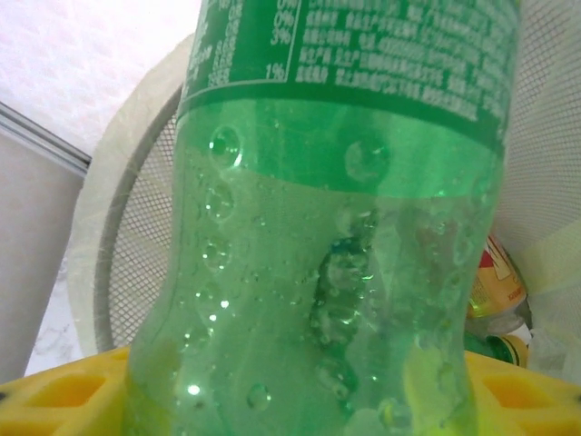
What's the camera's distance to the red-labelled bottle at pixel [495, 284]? The depth is 301mm.
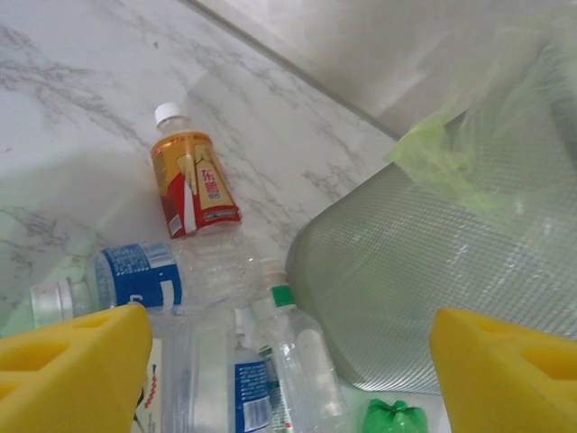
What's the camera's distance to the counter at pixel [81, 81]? The depth is 334mm.
